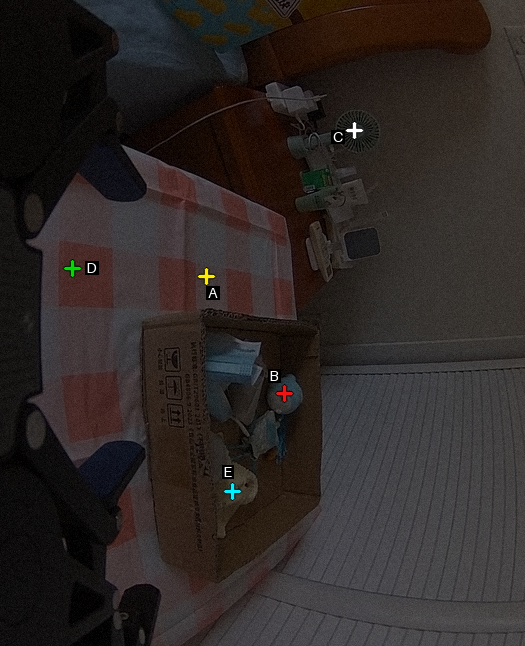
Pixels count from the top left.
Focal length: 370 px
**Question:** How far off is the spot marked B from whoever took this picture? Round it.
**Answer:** about 46 centimetres

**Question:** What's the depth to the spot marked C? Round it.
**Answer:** about 73 centimetres

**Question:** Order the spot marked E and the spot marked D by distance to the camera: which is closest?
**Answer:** the spot marked D

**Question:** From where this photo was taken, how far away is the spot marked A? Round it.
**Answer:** about 42 centimetres

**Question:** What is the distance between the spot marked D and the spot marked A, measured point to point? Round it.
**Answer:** about 17 centimetres

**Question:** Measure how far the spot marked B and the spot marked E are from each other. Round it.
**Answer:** about 14 centimetres

